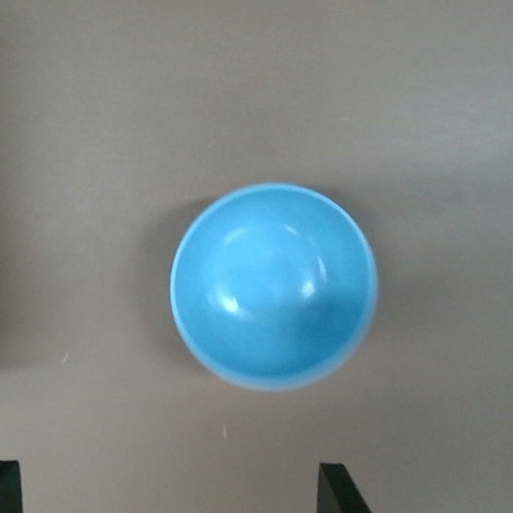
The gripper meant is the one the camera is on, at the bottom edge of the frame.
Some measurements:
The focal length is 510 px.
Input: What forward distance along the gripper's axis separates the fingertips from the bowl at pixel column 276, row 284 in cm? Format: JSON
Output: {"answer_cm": 21.1}
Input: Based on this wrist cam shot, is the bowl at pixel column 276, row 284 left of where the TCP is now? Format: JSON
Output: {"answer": false}
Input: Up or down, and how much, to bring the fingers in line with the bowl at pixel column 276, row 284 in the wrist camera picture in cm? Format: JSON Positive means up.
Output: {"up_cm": 5.7}
